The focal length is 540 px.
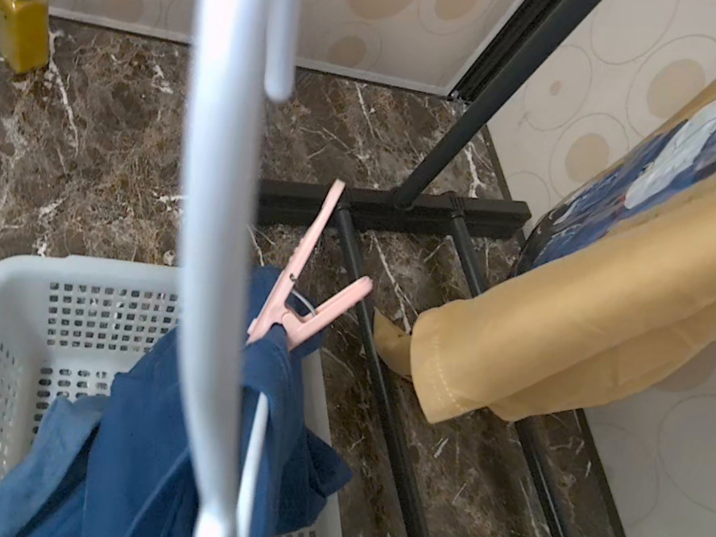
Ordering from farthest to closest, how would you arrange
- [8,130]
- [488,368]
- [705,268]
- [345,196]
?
[345,196] → [8,130] → [488,368] → [705,268]

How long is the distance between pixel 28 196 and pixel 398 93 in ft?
1.760

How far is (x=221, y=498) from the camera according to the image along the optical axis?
0.212 ft

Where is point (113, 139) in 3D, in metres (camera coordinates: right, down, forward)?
(-0.269, -0.134, 0.553)

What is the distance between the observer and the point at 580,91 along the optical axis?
2.597ft

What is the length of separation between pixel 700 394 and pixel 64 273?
62.2 centimetres

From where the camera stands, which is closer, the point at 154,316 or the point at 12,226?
the point at 154,316

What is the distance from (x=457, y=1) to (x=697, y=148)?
0.484 metres

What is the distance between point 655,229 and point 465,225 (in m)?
0.471

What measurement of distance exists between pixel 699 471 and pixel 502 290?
0.479m

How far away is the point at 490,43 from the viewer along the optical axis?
2.899ft

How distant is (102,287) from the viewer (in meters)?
0.382

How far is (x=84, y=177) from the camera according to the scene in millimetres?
515

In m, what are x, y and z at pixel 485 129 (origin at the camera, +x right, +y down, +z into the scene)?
(0.177, -0.196, 0.897)

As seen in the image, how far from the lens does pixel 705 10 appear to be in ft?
2.207

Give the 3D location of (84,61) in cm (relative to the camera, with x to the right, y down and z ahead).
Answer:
(-32.0, -23.0, 58.1)

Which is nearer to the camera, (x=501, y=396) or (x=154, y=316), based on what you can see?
(x=501, y=396)

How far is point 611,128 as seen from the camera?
750mm

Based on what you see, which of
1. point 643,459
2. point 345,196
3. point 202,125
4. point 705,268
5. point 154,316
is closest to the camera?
point 202,125

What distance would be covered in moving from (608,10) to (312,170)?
0.404 meters

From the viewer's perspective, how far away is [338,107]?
0.751 metres

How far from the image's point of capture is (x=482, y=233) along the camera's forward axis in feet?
2.484

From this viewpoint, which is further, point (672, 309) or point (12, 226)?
point (12, 226)
